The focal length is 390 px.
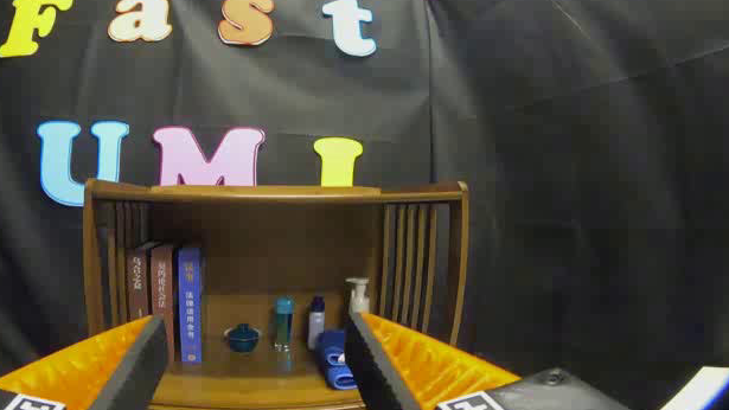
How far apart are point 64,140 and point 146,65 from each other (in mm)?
389

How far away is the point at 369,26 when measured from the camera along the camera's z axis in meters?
1.299

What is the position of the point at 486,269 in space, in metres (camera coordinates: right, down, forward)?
(0.401, 0.241, 1.197)

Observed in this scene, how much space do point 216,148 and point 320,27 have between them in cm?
62.6

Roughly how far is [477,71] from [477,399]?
1.354 meters

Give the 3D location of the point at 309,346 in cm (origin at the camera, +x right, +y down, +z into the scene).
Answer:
(-9.7, 34.9, 77.8)

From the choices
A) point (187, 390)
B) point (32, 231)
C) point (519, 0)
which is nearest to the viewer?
point (187, 390)

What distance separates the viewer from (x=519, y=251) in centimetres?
109.2

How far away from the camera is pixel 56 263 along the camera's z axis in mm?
911

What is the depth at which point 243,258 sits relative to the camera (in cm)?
82.4

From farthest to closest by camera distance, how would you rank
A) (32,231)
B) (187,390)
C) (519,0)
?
(519,0) → (32,231) → (187,390)

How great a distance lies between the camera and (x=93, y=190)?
0.421 meters

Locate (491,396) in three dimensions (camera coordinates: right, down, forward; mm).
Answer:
(38, 59, 88)

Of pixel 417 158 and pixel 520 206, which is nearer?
pixel 520 206

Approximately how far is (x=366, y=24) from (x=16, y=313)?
1.748 meters

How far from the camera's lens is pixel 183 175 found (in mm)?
1032

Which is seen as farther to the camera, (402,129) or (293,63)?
(402,129)

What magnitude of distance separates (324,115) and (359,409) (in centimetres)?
97.6

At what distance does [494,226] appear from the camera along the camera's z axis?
46.71 inches

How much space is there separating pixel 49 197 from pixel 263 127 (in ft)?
2.418

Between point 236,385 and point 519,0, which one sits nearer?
point 236,385

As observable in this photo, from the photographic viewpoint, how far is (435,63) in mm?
1372

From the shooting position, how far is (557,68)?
0.949 m
